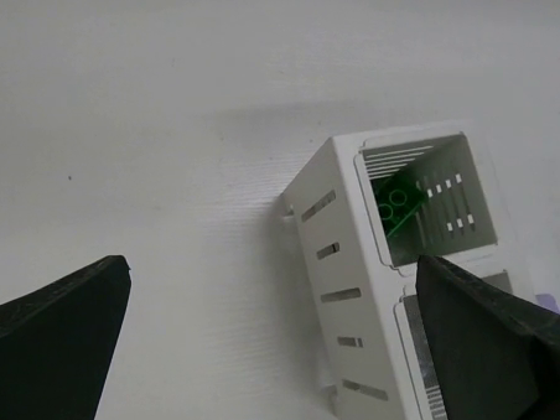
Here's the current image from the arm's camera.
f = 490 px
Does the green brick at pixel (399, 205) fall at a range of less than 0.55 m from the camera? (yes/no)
Yes.
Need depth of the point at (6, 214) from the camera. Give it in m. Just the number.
0.365
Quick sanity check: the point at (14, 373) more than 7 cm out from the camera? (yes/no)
Yes.
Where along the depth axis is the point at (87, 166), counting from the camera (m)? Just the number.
0.386
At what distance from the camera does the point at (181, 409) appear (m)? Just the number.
0.358
